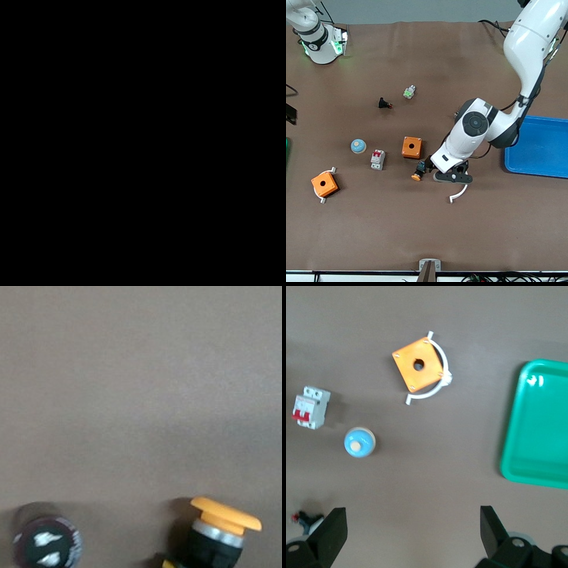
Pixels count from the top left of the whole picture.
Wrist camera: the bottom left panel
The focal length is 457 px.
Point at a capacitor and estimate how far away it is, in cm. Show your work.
Pixel: (48, 548)
Endpoints: (18, 567), (66, 519)
Span in the image = √((66 − 18)² + (567 − 519)²) = 68 px
Real span ≈ 2.9 cm
Depth = focal length × real span / span in the image = 457 × 2.9 / 68 = 19.5 cm
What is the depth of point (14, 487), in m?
0.240
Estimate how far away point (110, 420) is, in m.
0.252
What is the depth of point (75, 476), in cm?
24.7
